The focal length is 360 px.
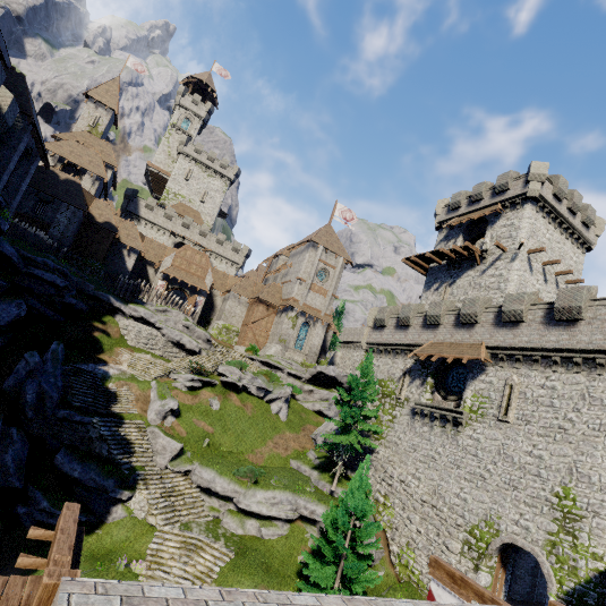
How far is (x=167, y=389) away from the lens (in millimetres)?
28064

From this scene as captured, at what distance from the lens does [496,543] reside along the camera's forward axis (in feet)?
60.1

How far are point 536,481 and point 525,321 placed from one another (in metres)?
8.85

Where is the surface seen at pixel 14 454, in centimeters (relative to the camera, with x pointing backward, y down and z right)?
(-1905, 836, -1588)

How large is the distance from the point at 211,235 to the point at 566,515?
2260 inches

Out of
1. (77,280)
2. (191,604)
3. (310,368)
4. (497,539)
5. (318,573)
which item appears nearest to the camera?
(191,604)

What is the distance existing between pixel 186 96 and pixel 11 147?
54.5 metres

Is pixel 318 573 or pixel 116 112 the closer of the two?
pixel 318 573

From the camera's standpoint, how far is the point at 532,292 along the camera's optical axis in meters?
22.3

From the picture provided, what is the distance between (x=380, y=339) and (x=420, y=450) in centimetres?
1052

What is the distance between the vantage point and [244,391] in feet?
111

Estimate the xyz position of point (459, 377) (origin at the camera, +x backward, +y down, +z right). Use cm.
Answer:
(-2547, 532, 1095)

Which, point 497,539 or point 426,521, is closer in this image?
point 497,539

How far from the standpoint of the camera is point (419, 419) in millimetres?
25752

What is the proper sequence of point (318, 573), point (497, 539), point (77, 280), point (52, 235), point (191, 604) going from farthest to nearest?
1. point (52, 235)
2. point (77, 280)
3. point (497, 539)
4. point (318, 573)
5. point (191, 604)

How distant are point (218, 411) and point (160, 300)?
595 inches

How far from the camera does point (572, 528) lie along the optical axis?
16216 millimetres

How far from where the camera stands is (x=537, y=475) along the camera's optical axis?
1827cm

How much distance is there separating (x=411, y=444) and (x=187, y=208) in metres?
55.9

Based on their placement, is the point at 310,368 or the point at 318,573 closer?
the point at 318,573

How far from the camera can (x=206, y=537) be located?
745 inches

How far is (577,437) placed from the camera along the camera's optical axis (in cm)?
1759

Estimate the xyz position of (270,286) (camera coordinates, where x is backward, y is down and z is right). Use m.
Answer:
(-48.37, -2.13, -4.44)
